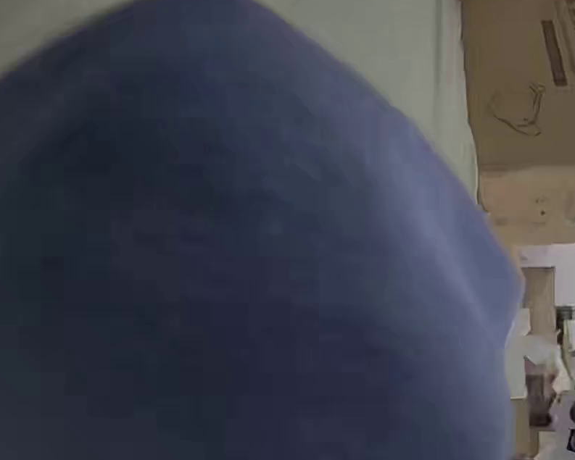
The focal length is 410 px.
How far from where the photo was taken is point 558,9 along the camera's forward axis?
77.0cm

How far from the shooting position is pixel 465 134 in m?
0.646

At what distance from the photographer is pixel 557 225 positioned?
35.87 inches

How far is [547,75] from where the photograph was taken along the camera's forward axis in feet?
2.396

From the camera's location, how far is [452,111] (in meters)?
0.485

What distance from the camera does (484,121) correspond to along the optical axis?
30.23 inches
